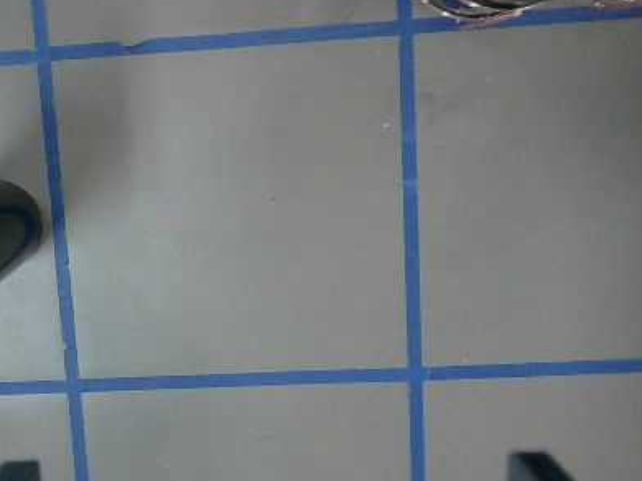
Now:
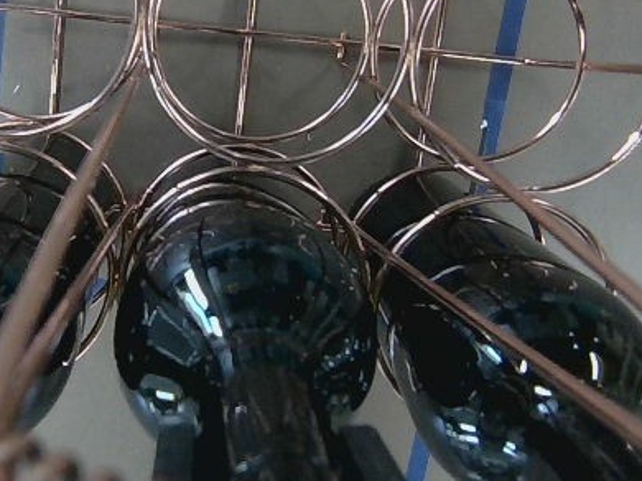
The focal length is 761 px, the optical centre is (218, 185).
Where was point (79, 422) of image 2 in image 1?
[501, 133]
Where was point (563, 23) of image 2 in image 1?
out of view
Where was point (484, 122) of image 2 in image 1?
out of view
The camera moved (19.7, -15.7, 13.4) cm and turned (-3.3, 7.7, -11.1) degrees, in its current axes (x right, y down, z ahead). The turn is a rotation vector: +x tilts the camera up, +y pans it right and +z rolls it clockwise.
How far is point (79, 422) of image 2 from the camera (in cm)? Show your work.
Match in image 1: (501, 133)
Lens distortion: small
With the camera's turn undone = (501, 133) rotated by (3.3, -7.7, 11.1) degrees = (399, 136)
Shift in x = 399 - 79 = 320 px
Pixels from centre = 399 - 218 = 181 px
Depth = (focal length * move right - pixels from centre * move ahead) / shift = (761 * 19.7 - 181 * 13.4) / 320 = (14991.7 - 2425.4) / 320 = 12566.3 / 320 = 39.3 cm
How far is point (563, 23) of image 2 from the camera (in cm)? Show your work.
Match in image 1: out of view, so can't triangulate
Depth ≈ 35.8 cm
